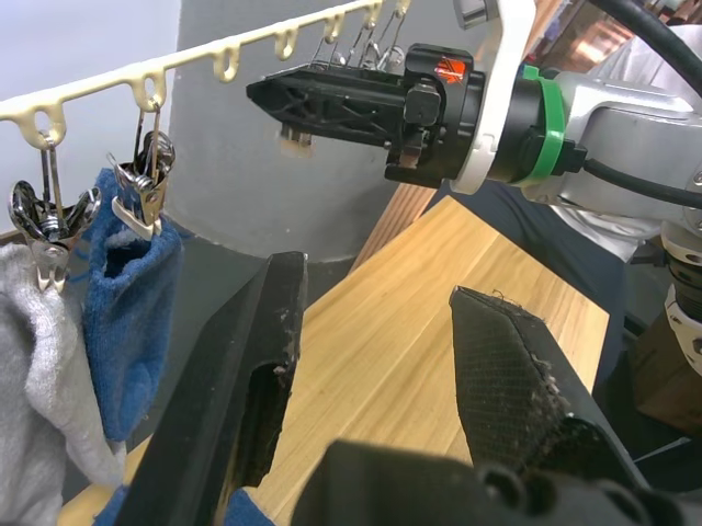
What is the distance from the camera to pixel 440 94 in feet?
0.579

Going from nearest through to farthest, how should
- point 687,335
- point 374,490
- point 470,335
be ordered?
point 374,490
point 470,335
point 687,335

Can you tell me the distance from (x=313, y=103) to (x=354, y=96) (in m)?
0.017

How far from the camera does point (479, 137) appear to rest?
18.0cm

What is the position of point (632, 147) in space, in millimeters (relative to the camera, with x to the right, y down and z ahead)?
(120, -48, 179)

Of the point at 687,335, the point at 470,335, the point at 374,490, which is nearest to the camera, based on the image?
the point at 374,490

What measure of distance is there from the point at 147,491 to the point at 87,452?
0.194 metres

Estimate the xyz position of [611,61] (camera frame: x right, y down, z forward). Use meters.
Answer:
(0.567, -0.431, 0.914)

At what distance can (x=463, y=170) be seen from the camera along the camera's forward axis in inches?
7.55

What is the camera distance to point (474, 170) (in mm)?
189

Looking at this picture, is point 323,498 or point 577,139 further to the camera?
point 577,139

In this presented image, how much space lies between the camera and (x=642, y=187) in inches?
7.07

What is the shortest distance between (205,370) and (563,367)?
5.5 centimetres

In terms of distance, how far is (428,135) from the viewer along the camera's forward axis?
18.3 centimetres

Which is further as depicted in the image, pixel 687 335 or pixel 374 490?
pixel 687 335

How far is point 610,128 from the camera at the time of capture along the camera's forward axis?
0.591 feet

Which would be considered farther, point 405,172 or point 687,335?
point 687,335

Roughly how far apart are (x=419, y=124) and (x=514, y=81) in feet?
0.145

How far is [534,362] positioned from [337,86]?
14.4 cm

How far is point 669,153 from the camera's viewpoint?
17.6 centimetres

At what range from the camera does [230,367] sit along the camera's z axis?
6.3cm

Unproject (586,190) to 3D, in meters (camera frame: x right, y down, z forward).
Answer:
(0.109, -0.033, 0.196)

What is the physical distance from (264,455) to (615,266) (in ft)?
3.509
